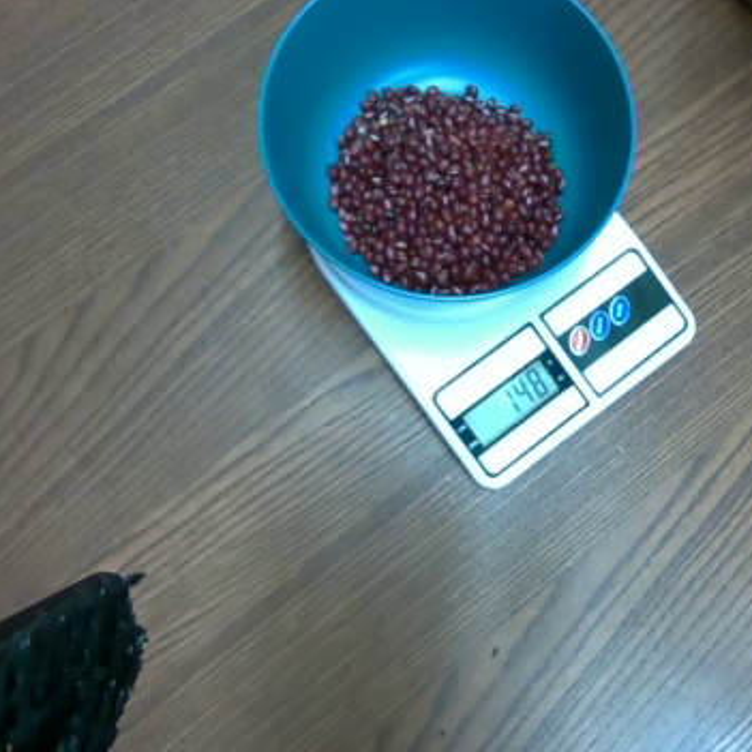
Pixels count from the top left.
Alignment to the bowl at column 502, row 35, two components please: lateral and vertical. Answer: right: 0.5 inches, up: 2.7 inches
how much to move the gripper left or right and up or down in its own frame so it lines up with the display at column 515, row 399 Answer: right: 0.8 inches, down: 4.2 inches
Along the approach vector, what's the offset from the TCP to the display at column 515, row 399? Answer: 10.2 inches
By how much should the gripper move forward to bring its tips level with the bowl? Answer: 12.7 inches
